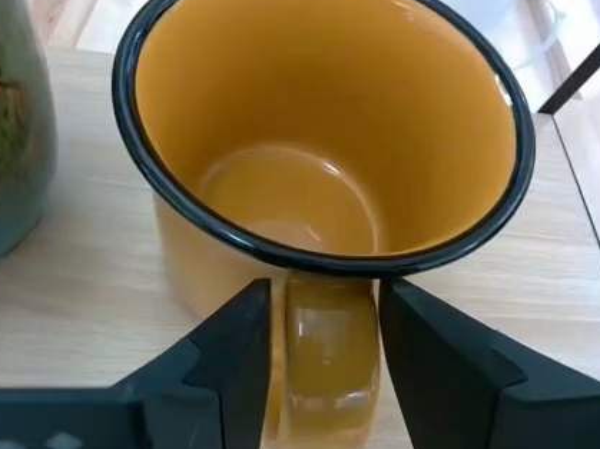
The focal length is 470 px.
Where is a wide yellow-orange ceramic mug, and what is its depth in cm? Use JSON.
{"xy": [322, 109], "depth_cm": 18.4}
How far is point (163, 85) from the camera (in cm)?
13.9
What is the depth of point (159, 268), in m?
0.193
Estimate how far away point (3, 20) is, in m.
0.110
